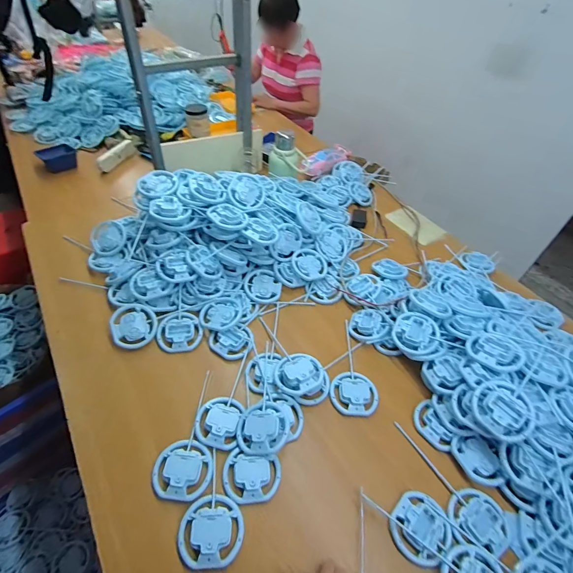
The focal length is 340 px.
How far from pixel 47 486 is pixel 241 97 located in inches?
62.96

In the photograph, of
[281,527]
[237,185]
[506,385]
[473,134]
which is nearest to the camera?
[281,527]

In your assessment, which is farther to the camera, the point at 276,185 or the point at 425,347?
the point at 276,185

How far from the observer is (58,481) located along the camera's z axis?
4.213 ft

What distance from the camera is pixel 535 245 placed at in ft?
6.65

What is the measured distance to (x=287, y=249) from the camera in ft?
3.15

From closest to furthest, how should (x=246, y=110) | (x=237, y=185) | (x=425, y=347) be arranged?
(x=425, y=347), (x=237, y=185), (x=246, y=110)

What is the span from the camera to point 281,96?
6.641 ft

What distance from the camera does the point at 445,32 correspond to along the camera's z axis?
216.7cm

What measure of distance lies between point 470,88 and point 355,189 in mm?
1596

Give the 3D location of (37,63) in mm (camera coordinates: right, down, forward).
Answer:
(-1440, -1289, 1953)

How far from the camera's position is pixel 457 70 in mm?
2225

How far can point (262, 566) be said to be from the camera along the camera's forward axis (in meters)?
0.54

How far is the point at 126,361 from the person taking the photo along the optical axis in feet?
2.54

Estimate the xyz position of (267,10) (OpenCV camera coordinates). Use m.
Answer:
(-0.096, -1.394, 1.701)

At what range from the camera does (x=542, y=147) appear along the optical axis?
1909mm

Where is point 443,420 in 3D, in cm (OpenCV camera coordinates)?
(33.3, 28.5, 71.6)

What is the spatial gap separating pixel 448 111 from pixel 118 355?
262.0cm

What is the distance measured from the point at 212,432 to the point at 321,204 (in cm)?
80.5

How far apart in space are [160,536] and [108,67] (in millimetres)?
2003

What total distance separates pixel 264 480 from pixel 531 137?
232.5 cm

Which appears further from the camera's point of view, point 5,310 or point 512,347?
point 5,310

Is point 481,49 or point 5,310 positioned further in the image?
point 481,49
